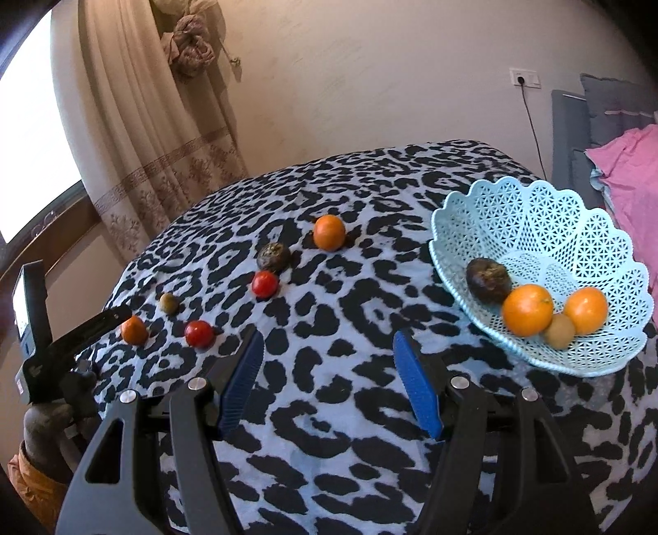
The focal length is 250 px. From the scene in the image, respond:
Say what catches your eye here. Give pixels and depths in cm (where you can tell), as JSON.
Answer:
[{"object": "small tan fruit", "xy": [559, 330]}, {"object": "dark wrinkled fruit", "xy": [489, 280], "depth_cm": 16.0}]

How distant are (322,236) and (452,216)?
13.5cm

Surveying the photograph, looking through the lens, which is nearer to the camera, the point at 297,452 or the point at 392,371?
the point at 297,452

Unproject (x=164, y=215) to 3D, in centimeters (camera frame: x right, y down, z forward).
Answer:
(-52.7, -17.7, 69.5)

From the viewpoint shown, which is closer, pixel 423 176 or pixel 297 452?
pixel 297 452

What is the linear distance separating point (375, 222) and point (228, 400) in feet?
0.868

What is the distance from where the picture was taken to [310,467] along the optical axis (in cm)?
12.3

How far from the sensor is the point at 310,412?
15.6 centimetres

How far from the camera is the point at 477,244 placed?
209 millimetres

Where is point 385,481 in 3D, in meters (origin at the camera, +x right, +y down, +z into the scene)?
(0.035, 0.122, 0.105)

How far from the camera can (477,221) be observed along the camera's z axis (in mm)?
213

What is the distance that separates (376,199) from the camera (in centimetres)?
33.3

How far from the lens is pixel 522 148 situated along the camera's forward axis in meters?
0.869

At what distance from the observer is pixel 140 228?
63.6 centimetres

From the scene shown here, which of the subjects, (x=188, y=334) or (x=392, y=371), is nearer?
(x=392, y=371)

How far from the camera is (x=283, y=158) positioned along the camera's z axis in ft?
4.027

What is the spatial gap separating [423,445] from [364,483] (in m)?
0.042

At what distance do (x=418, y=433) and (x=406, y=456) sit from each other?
0.017m
